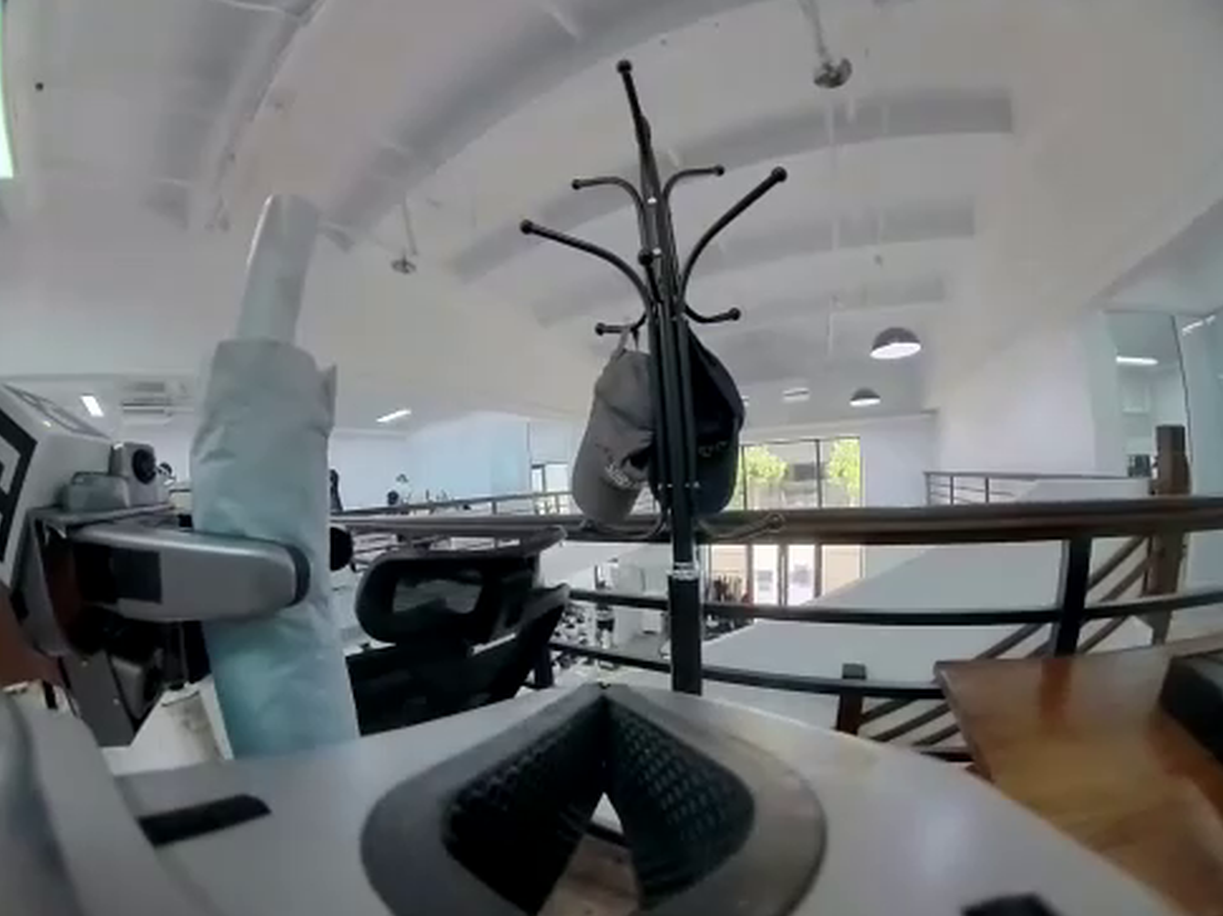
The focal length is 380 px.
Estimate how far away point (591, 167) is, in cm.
239.5
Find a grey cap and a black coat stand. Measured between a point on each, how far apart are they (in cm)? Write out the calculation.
Grey cap: pixel (616, 447), depth ≈ 52.9 cm
Black coat stand: pixel (666, 314), depth ≈ 51.0 cm
Difference across the image ≈ 20.8 cm
Depth difference = 52.9 - 51.0 = 1.9 cm
Total distance = sqrt(difference across the image^2 + depth difference^2) = sqrt(20.8^2 + 1.9^2) = 20.9 cm
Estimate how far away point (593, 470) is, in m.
0.580
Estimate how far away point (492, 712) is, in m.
0.091
